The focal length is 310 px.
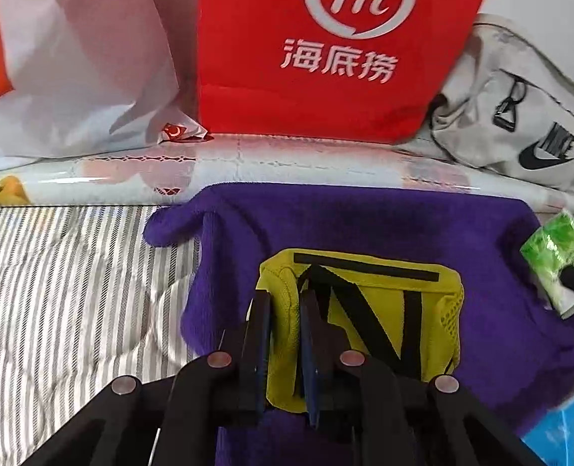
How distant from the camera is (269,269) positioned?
0.410ft

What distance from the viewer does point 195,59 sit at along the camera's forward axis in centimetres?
22.4

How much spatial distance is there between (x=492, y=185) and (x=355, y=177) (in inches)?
6.54

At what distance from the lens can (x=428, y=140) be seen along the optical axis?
342mm

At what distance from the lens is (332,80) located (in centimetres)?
23.2

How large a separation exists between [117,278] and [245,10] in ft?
0.680

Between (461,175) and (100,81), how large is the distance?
1.025 feet

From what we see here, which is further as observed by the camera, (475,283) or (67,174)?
(475,283)

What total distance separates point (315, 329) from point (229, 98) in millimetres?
215

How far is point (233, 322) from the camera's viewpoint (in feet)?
0.550

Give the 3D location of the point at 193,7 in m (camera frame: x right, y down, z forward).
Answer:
(-0.073, -0.176, 0.186)

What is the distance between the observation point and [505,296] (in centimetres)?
23.6

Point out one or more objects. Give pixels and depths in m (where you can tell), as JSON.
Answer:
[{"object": "striped bed", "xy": [37, 299], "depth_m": 0.163}, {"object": "red paper bag", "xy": [338, 8], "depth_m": 0.176}, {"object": "purple cloth", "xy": [388, 234], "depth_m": 0.239}, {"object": "yellow mesh pouch", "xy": [368, 324]}, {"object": "rolled mat", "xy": [97, 184], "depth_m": 0.187}, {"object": "white Miniso bag", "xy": [37, 38]}]

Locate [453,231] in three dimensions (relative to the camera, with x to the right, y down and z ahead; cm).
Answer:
(15.3, 0.0, 25.4)

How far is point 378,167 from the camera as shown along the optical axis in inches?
9.33

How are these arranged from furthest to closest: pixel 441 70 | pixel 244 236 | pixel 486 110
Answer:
pixel 486 110, pixel 441 70, pixel 244 236

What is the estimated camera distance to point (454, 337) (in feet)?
0.401

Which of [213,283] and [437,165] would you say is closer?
[213,283]
